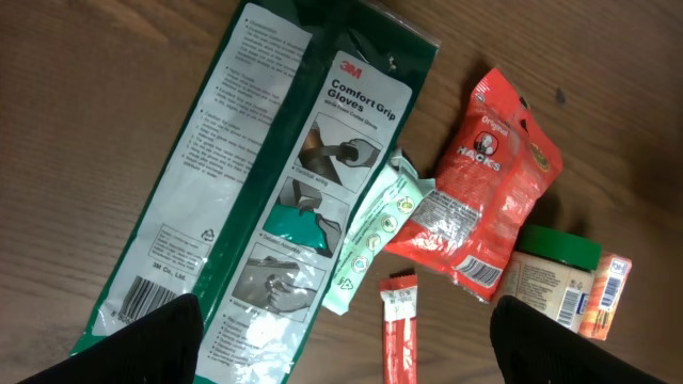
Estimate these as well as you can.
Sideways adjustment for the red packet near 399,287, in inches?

Maybe 1.8 in right.

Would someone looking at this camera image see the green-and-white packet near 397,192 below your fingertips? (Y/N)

N.

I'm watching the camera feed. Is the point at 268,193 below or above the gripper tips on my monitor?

In the frame, the point at 268,193 is above the gripper tips.

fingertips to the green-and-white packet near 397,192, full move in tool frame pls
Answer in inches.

The gripper should go 1.6 in right, 1.6 in down and 6.2 in forward.

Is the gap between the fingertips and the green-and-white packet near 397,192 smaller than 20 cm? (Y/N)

Y

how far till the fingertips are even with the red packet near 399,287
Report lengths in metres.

0.150 m forward.

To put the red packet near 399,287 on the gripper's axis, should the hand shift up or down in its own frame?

In gripper coordinates, the vertical direction toward the red packet near 399,287 is down.

